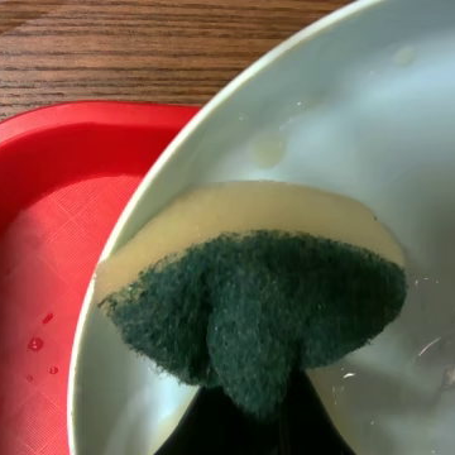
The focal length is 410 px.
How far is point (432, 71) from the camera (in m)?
0.087
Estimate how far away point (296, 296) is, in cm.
7.3
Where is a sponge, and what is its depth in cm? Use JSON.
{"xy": [252, 286], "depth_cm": 7.1}
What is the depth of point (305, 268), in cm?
7.2
